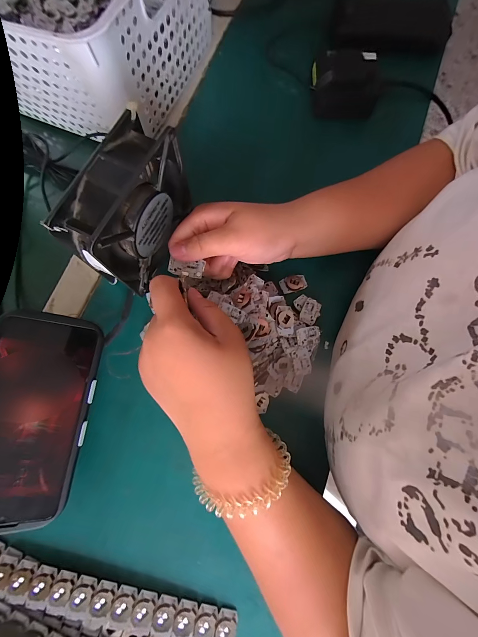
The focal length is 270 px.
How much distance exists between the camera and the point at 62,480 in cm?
23.7

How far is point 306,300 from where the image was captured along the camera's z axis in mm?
293

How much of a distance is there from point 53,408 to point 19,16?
22.38 inches

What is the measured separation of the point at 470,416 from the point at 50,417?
305 mm

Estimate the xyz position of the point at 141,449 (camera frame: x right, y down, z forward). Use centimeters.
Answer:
(-9.8, 13.2, 27.2)

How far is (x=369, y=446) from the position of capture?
0.17 meters

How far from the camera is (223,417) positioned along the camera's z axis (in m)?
0.17

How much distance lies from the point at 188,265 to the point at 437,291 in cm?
18.7

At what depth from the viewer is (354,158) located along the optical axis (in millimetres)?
402

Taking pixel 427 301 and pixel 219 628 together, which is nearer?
pixel 427 301

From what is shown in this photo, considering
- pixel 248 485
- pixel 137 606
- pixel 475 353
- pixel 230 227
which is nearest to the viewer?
pixel 475 353

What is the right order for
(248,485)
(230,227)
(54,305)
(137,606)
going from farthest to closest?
(54,305) → (137,606) → (230,227) → (248,485)

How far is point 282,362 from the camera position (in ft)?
0.89

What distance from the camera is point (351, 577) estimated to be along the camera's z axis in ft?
0.59

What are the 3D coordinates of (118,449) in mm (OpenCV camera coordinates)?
(-120, 130, 269)

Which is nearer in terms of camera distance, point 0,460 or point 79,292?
point 0,460

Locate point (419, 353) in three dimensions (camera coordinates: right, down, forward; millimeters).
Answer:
(129, 25, 193)

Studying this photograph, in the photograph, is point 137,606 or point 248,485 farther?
point 137,606

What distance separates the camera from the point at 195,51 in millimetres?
345

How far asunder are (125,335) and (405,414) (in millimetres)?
259

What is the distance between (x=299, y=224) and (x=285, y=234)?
0.02 metres

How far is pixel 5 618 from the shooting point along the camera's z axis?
225 millimetres

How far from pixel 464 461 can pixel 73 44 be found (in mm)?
394
